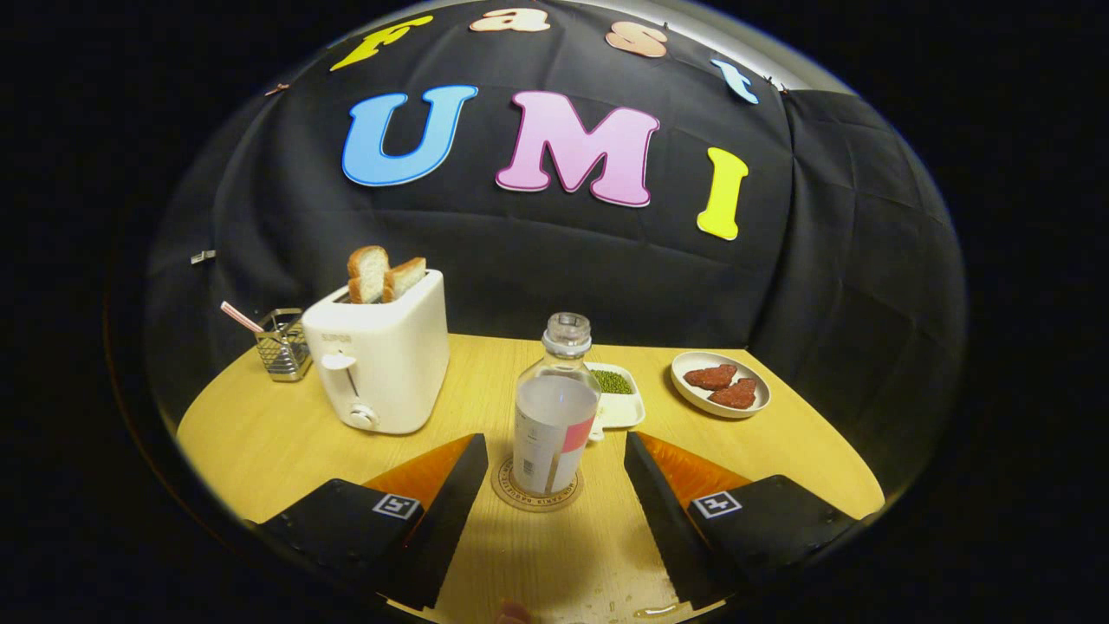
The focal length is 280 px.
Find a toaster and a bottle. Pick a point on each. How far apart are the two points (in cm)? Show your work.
Toaster: at (381, 360), depth ≈ 21.9 cm
Bottle: at (554, 416), depth ≈ 16.9 cm
Offset in the image plane ≈ 16.1 cm
Depth offset = 21.9 − 16.9 = 5.0 cm
Distance = √(offset in the image plane² + depth offset²) = √(16.1² + 5.0²) = 16.9 cm
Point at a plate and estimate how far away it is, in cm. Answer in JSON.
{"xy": [721, 384], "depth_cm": 44.3}
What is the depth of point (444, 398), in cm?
34.0
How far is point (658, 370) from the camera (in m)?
0.505
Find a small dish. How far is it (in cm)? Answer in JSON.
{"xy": [625, 406], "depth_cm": 37.7}
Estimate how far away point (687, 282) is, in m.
0.710
